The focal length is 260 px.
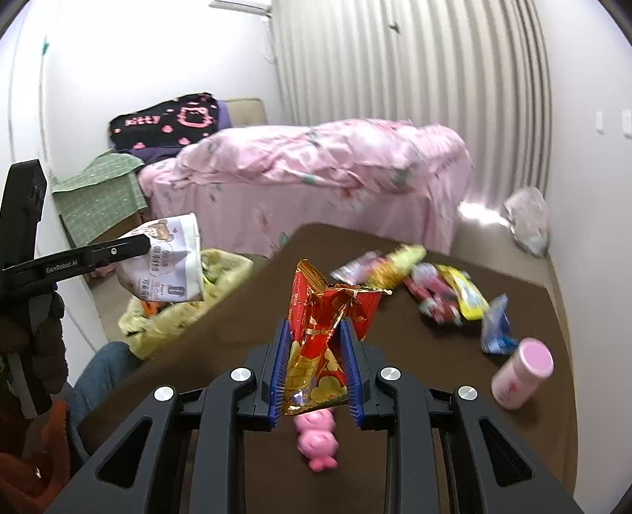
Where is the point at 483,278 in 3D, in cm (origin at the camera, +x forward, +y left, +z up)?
(40.3, -31.0, -3.8)

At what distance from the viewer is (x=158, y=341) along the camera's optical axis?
29.8 cm

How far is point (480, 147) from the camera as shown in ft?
5.510

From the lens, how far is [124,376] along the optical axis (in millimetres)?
300

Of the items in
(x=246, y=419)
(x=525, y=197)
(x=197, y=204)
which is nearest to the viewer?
(x=246, y=419)

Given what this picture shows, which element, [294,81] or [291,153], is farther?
[294,81]

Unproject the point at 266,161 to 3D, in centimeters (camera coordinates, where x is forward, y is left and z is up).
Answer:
(72.5, 14.8, 28.8)

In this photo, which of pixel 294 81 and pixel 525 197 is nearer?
pixel 525 197

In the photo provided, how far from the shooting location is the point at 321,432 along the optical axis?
17.9cm

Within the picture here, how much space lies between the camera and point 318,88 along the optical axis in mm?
2285

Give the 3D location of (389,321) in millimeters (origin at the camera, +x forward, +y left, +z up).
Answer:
(323, -98, -85)

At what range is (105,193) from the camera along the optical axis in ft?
3.919

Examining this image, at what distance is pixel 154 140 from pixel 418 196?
195.7cm

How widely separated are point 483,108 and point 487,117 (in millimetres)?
86

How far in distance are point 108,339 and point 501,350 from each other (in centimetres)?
151.3

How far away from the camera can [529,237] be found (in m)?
1.273

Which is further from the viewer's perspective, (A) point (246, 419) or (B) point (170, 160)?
(B) point (170, 160)

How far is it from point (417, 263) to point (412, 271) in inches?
2.46

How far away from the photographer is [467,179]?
1.318 metres

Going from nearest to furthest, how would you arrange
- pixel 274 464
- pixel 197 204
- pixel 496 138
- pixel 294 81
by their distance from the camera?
pixel 274 464 < pixel 197 204 < pixel 496 138 < pixel 294 81

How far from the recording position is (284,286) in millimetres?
385

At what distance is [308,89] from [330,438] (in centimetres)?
293.6

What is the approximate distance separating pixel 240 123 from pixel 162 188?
1306 mm
